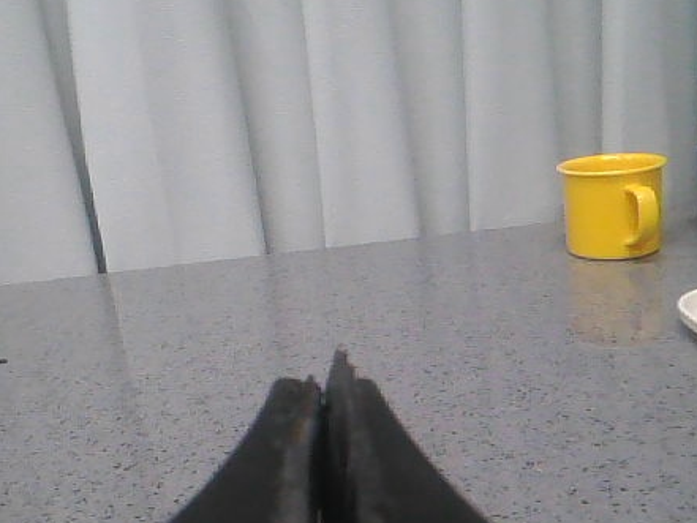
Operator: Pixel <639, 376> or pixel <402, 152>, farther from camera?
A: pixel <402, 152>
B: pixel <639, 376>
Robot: A
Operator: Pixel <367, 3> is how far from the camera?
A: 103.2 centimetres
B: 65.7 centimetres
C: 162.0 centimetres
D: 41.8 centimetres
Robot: B
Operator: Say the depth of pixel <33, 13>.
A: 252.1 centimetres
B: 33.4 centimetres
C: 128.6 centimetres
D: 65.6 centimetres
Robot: D
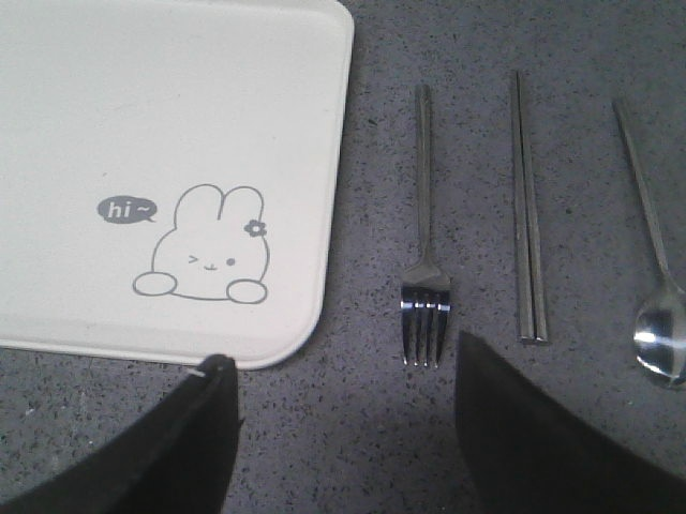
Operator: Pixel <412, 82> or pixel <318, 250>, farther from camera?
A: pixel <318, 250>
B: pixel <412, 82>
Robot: B
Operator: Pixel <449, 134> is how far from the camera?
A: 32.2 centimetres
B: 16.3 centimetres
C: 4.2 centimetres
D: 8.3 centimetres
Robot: A
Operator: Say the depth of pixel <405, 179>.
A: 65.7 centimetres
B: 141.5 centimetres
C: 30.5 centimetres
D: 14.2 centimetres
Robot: C
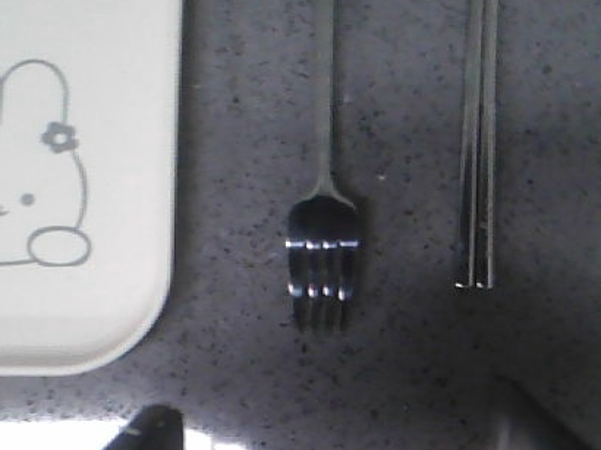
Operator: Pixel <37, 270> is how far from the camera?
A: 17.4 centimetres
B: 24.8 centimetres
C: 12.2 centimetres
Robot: B
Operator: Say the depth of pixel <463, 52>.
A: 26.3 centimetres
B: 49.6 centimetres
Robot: A
